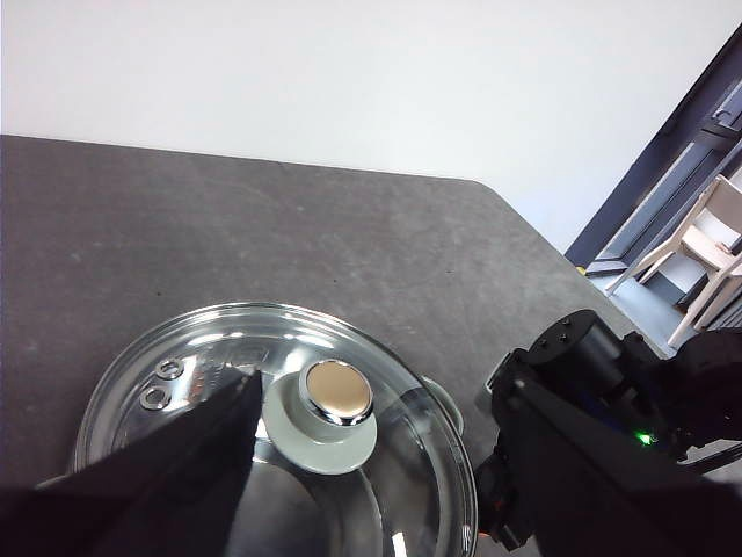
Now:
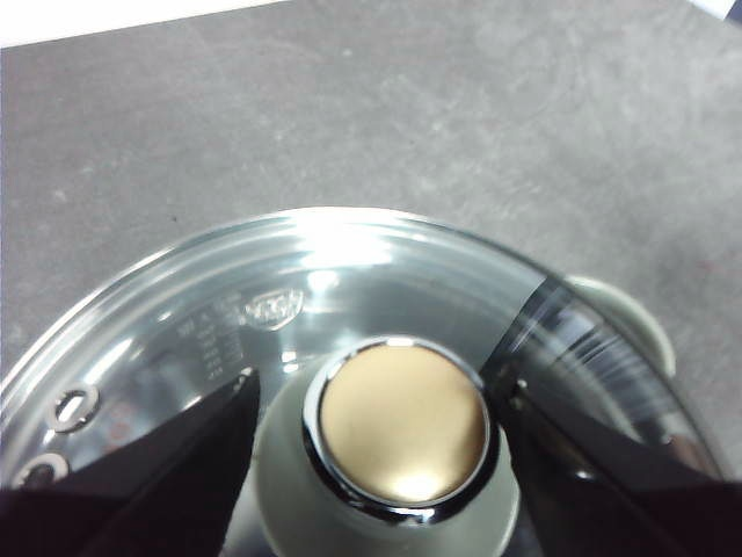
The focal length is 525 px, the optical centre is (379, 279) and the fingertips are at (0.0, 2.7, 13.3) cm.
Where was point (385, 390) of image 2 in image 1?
[334, 377]
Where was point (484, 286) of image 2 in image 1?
[374, 370]
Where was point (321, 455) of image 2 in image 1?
[308, 391]
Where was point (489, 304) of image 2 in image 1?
[376, 382]
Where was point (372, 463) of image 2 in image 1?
[327, 398]
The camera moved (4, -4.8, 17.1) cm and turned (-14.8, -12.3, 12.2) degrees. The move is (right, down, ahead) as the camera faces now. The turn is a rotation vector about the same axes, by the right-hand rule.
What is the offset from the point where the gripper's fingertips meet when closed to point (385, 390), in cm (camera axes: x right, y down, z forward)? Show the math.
Match in image 1: (334, 377)
Lens distortion: small
With the camera's turn undone = (334, 377) rotated by (14.8, 12.3, -12.2) degrees = (454, 236)
Disparity in y = 236 - 390 = -154 px
Pixels from centre = 236 - 279 = -43 px
Depth = (focal length × move down - pixels from centre × move ahead) / disparity = (525 × (-4.8) - (-43) × 17.1) / (-154) = (-2520 - (-735.3)) / (-154) = -1784.7 / (-154) = 11.6 cm
Right of the camera = (x - centre x) × depth / focal length = (385 - 379) × 11.6 / 525 = 0.1 cm
Down from the camera = (y - centre y) × depth / focal length = (390 - 279) × 11.6 / 525 = 2.5 cm
From the fingertips = (right, down, depth) - fingertips = (0.1, 2.5, 11.6) - (0.0, 2.7, 13.3) = (0.1, -0.2, -1.7) cm
Would the fingertips close on that exact spot? yes
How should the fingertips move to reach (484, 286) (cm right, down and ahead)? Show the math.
Match in image 1: (374, 370)
Lens distortion: small
With the camera's turn undone = (374, 370) rotated by (14.8, 12.3, -12.2) degrees = (493, 221)
Disparity in y = 221 - 286 = -65 px
Pixels from centre = 221 - 279 = -58 px
Depth = (focal length × move down - pixels from centre × move ahead) / disparity = (525 × (-4.8) - (-58) × 17.1) / (-65) = (-2520 - (-991.8)) / (-65) = -1528.2 / (-65) = 23.5 cm
Right of the camera = (x - centre x) × depth / focal length = (484 - 379) × 23.5 / 525 = 4.7 cm
Down from the camera = (y - centre y) × depth / focal length = (286 - 279) × 23.5 / 525 = 0.3 cm
From the fingertips = (right, down, depth) - fingertips = (4.7, 0.3, 23.5) - (0.0, 2.7, 13.3) = (4.7, -2.4, 10.2) cm
Would the fingertips close on that exact spot? no
